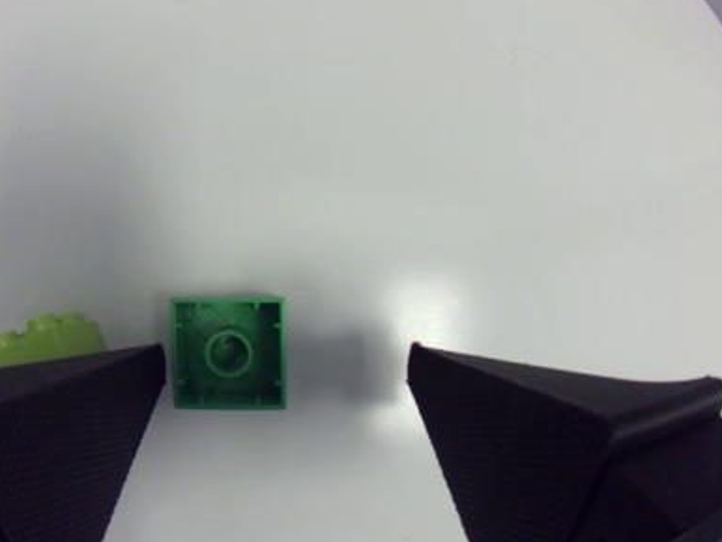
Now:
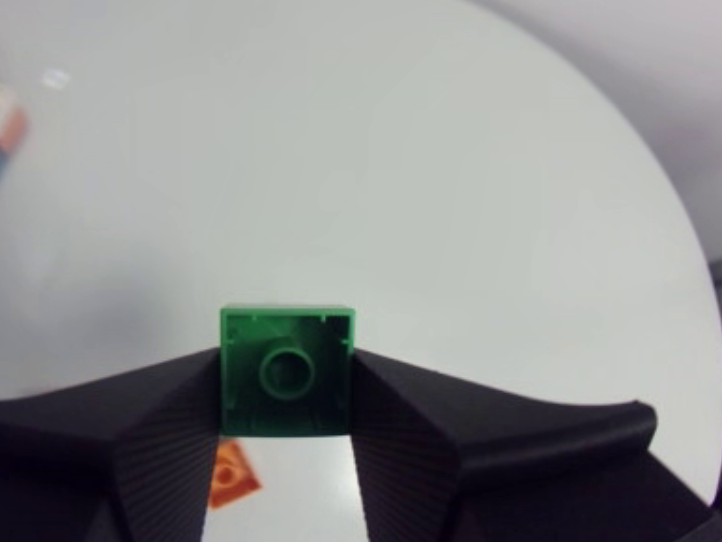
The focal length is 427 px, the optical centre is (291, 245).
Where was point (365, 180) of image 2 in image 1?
[186, 42]
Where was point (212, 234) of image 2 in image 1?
out of view
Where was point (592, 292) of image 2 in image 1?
[652, 188]
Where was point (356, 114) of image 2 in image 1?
out of view
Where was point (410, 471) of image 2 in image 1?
on the gripper
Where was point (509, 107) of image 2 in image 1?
out of view
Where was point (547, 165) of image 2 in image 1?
out of view
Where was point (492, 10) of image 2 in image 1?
out of view
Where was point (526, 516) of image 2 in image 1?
on the gripper
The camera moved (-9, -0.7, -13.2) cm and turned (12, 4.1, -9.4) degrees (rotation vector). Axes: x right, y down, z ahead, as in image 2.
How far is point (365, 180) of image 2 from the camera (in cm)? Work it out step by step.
In image 1: (186, 42)
Lens distortion: too large to triangulate
Depth by eye ~ 28.7 cm
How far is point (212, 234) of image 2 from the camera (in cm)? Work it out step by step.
In image 1: out of view, so can't triangulate
Depth by eye ~ 25.9 cm
